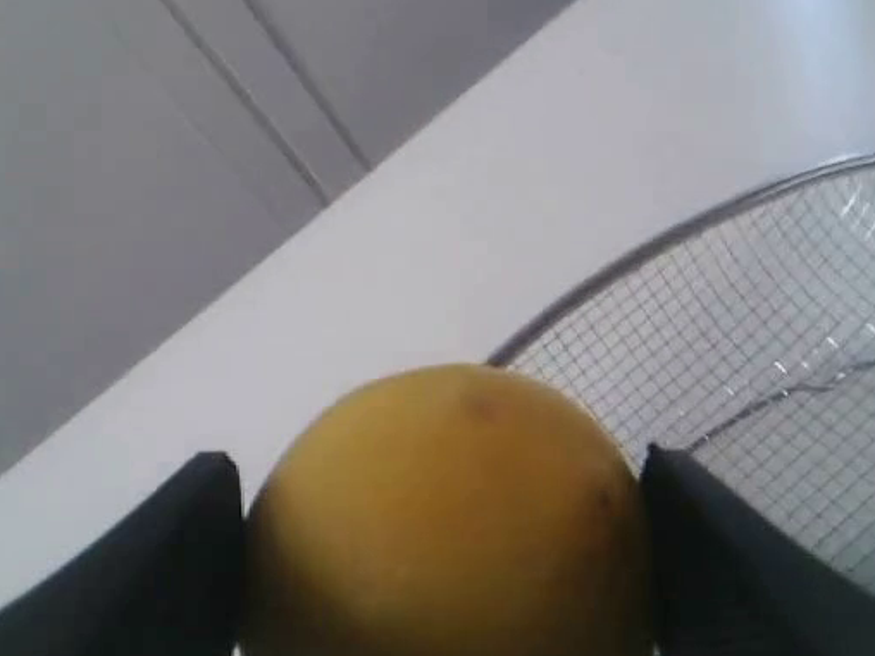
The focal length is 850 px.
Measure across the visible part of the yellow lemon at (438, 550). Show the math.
True size ≈ 5.1 cm
Edges: (248, 550), (648, 550)
Size in pixels = 648 − 248 = 400 px
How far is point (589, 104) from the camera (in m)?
0.47
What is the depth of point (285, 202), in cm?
81.0
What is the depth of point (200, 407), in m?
0.50
